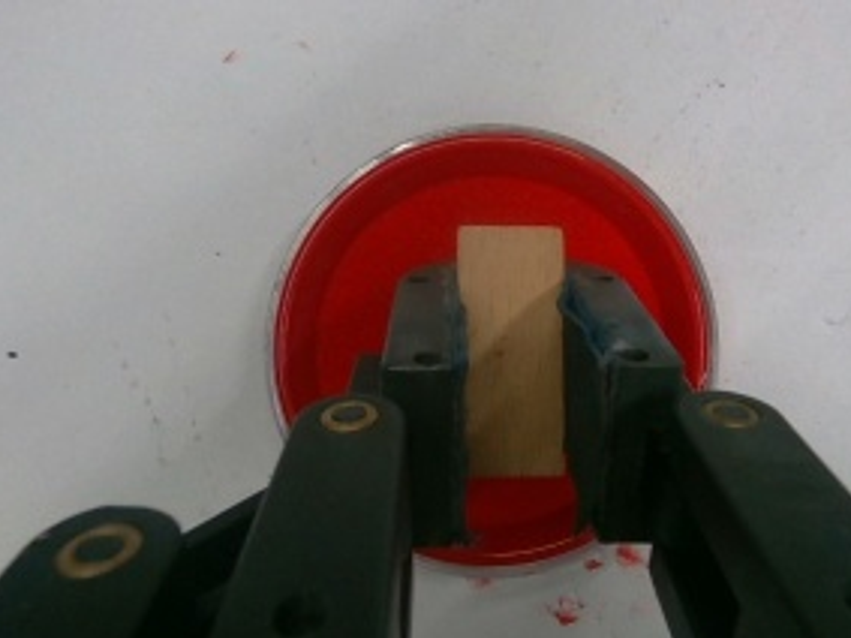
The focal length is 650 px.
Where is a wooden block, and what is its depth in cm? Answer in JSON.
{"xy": [509, 254], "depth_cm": 10.3}
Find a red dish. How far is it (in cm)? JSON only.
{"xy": [488, 176], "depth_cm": 11.8}
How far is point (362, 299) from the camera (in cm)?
11.9
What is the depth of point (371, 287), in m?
0.119
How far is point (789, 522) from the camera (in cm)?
6.0
